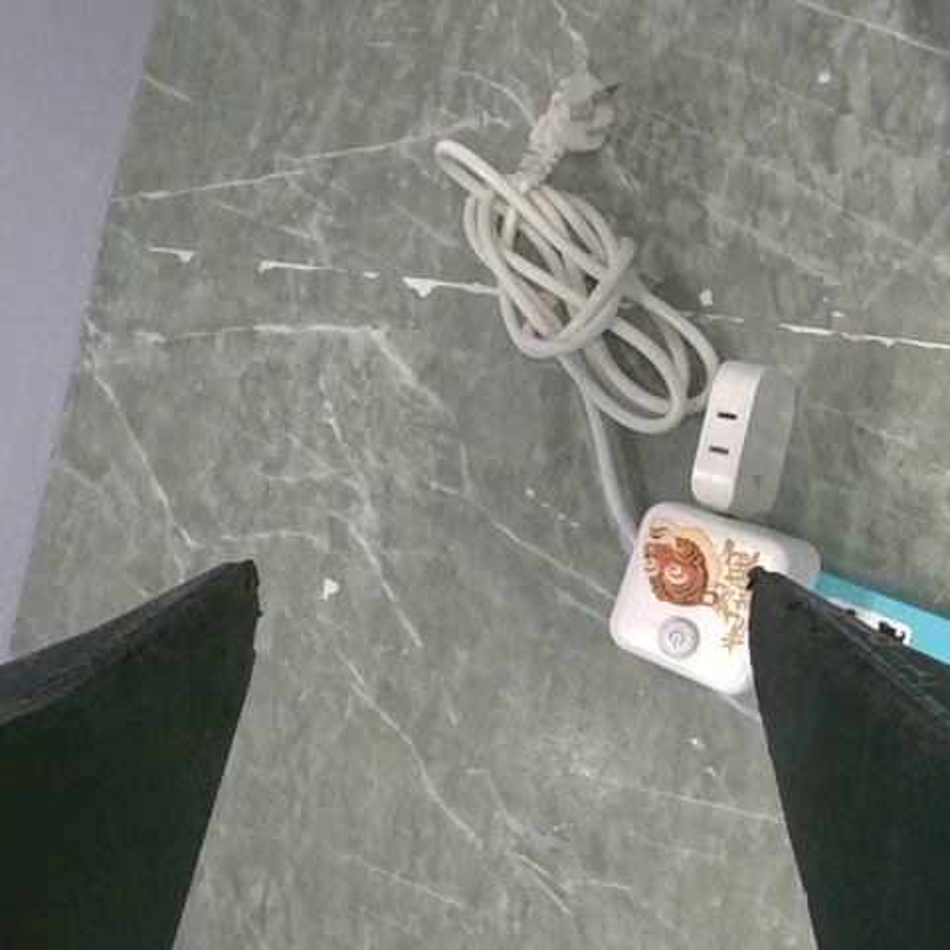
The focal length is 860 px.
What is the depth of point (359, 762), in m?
0.467
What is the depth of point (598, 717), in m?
0.408
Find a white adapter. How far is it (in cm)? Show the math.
Location: (747, 436)
Endpoints: (727, 513), (761, 364)
Span in the image = sqrt((761 - 727)^2 + (513 - 364)^2) = 153 px
Actual span ≈ 5.4 cm
Depth = focal length * actual span / span in the image = 860 * 5.4 / 153 = 30.4 cm
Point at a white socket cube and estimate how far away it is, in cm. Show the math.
Location: (707, 596)
Endpoints: (686, 675), (740, 520)
Span in the image = sqrt((740 - 686)^2 + (675 - 520)^2) = 164 px
Actual span ≈ 5.8 cm
Depth = focal length * actual span / span in the image = 860 * 5.8 / 164 = 30.4 cm
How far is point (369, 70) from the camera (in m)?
0.511
